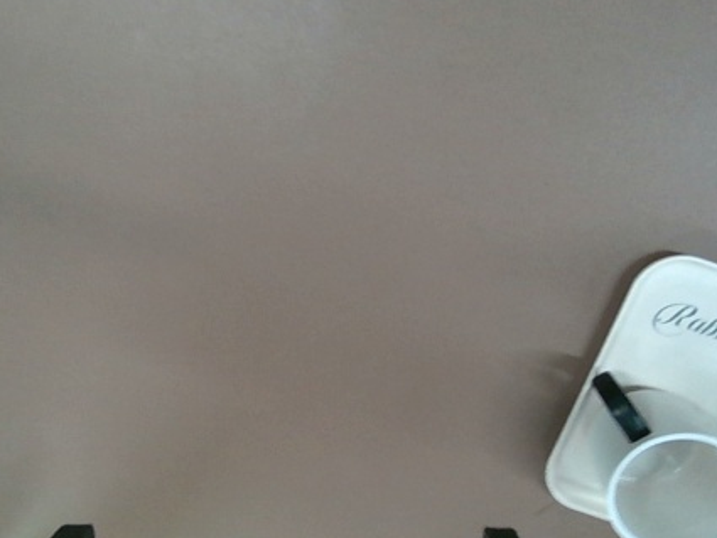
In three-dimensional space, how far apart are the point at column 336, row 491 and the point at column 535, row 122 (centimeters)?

34.3 cm

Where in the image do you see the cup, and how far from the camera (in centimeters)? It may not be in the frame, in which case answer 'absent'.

column 684, row 494, 50.1 cm

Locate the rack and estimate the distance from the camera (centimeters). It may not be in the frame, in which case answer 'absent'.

absent

